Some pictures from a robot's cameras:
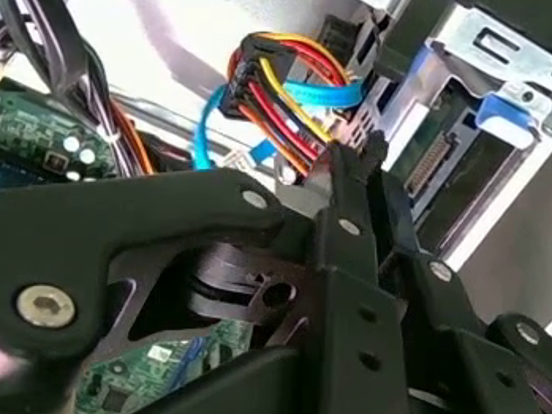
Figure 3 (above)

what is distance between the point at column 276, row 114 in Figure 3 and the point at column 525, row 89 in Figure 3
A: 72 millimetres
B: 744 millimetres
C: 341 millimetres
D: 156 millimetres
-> A: 72 millimetres
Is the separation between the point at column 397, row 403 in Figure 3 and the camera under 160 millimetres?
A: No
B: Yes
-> B: Yes
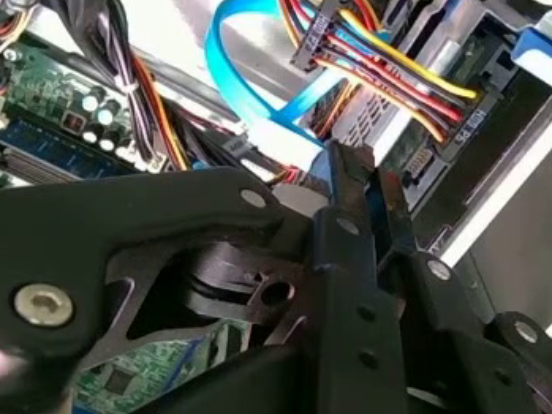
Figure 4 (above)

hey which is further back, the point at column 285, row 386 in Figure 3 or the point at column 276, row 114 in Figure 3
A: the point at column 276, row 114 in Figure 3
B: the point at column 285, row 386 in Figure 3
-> A: the point at column 276, row 114 in Figure 3
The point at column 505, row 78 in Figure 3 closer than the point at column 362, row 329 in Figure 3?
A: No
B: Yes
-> A: No
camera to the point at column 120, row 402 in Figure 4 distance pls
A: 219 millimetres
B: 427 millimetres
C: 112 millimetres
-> B: 427 millimetres
